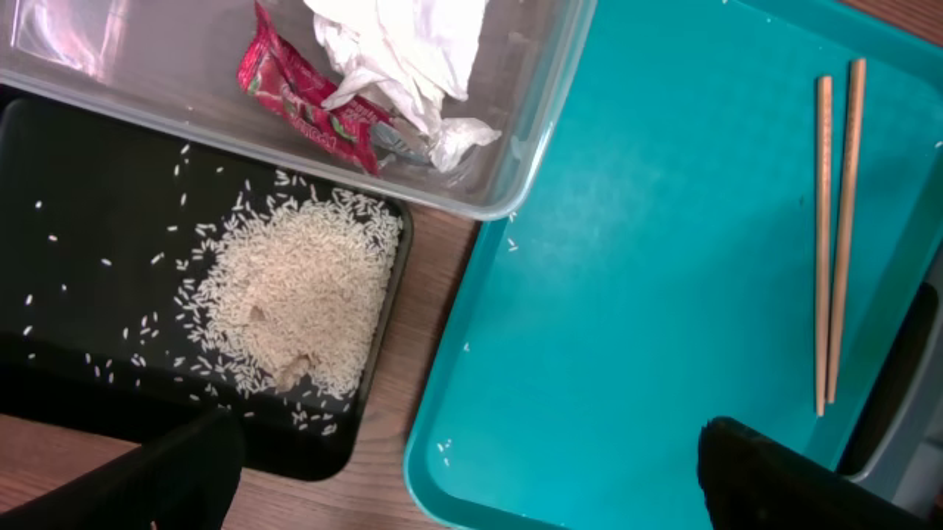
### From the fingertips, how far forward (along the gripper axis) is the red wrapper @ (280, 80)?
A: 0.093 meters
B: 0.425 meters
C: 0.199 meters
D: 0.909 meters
C

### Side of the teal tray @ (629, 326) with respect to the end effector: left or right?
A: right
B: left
A

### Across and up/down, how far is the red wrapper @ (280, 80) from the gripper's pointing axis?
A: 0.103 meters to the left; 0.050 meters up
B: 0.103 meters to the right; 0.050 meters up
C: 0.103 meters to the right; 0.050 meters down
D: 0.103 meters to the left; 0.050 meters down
A

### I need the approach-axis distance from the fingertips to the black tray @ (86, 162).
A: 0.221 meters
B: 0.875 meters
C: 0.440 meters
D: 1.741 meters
A

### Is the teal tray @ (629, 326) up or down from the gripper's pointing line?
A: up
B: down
B

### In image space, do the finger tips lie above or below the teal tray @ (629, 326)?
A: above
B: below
B

